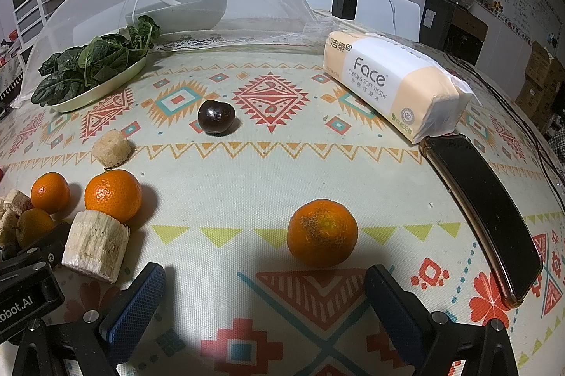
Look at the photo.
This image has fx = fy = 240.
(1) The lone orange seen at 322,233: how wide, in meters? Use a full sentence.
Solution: The true width of the lone orange seen at 322,233 is 0.03 m.
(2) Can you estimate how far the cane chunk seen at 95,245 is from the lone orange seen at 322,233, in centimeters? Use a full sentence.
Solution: The distance from the lone orange seen at 322,233 to the cane chunk seen at 95,245 is 10 cm.
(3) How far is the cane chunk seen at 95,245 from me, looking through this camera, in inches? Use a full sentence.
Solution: The z-distance from the camera to the cane chunk seen at 95,245 is 4 in.
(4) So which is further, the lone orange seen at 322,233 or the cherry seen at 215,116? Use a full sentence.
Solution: From the camera's viewpoint, the farther of the lone orange seen at 322,233 and the cherry seen at 215,116 is the cherry.
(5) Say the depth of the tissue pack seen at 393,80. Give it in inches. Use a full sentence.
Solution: In camera coordinates, the tissue pack seen at 393,80 has a depth of 6 in.
